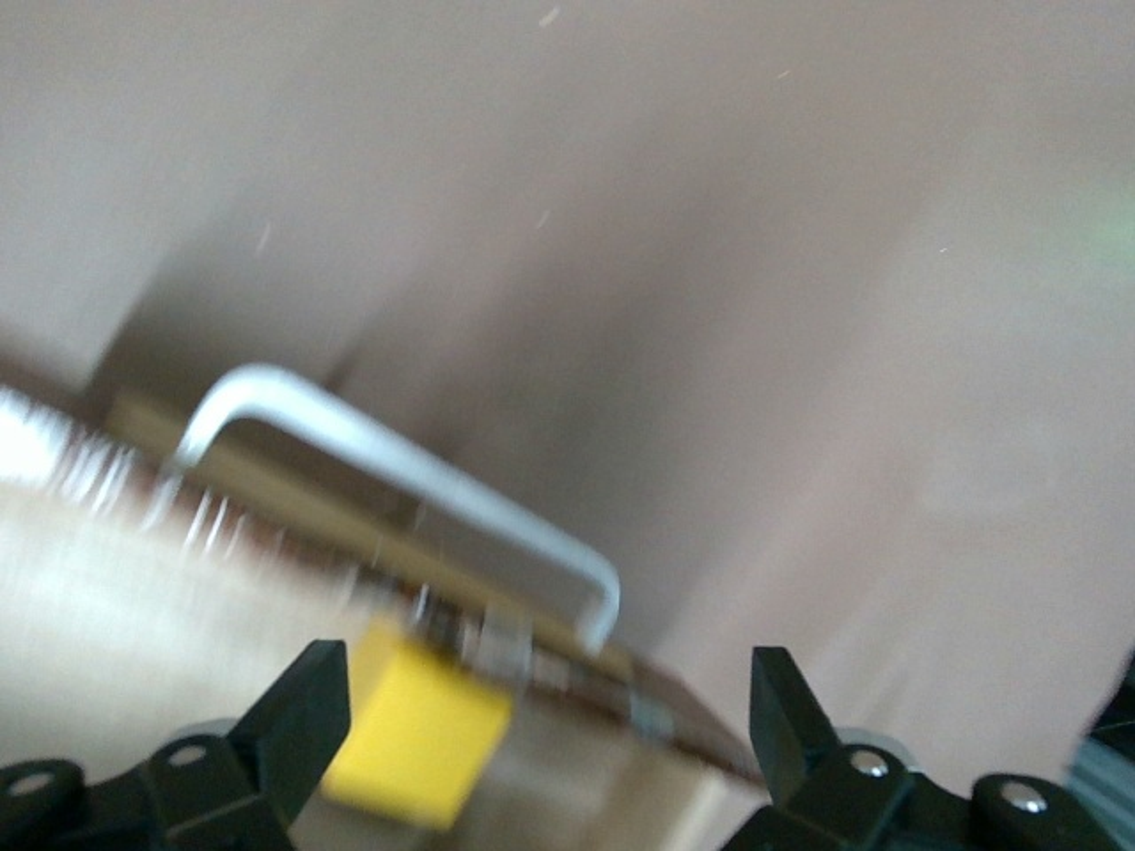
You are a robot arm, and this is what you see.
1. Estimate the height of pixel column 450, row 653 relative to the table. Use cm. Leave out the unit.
16.8
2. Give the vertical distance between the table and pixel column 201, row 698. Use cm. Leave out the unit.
11.8
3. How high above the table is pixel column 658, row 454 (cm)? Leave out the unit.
0.0
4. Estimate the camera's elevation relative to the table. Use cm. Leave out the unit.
38.4
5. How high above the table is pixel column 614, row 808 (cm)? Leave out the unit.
12.5
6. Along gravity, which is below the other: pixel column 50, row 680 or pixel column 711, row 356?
pixel column 711, row 356
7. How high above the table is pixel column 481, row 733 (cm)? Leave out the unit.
16.2
